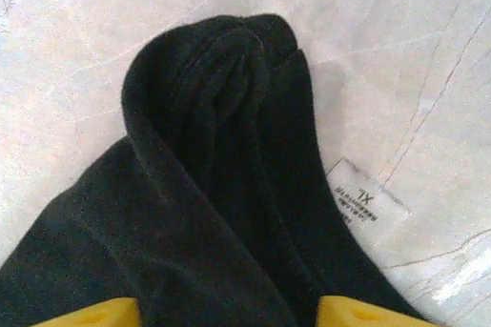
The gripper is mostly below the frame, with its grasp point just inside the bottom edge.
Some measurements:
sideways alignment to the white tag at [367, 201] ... 0.049 m right.
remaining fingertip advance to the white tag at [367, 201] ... 0.046 m.
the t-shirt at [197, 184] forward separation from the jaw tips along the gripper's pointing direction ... 0.043 m.
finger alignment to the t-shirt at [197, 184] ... 0.010 m left, then 0.014 m up.
